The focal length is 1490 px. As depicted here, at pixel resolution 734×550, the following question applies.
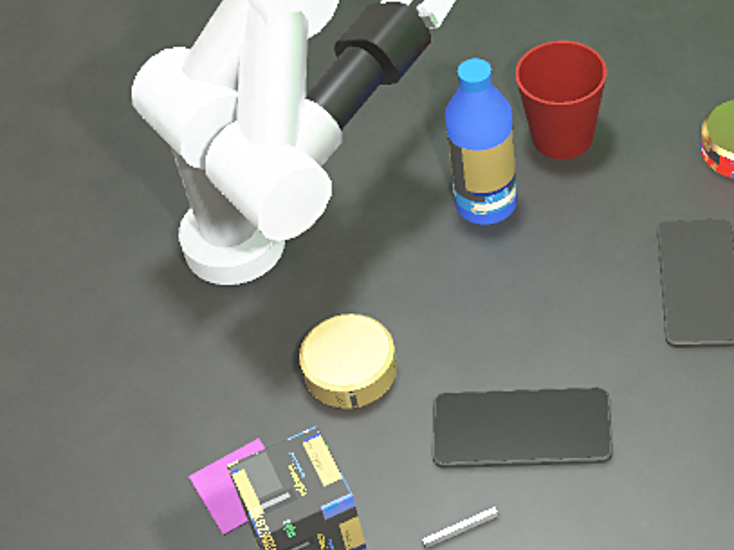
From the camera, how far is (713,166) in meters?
1.448

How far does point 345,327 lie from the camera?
4.418 ft

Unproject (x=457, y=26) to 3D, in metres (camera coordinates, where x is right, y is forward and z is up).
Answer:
(0.099, 1.629, 0.272)

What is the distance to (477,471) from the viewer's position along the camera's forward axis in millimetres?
1276

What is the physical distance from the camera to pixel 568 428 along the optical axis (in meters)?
1.281

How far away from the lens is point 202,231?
4.656 ft

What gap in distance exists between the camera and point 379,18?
1326 mm

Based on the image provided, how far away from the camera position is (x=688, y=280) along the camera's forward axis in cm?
136.5

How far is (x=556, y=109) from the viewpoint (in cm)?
141.7

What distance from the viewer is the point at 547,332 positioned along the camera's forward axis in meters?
1.358
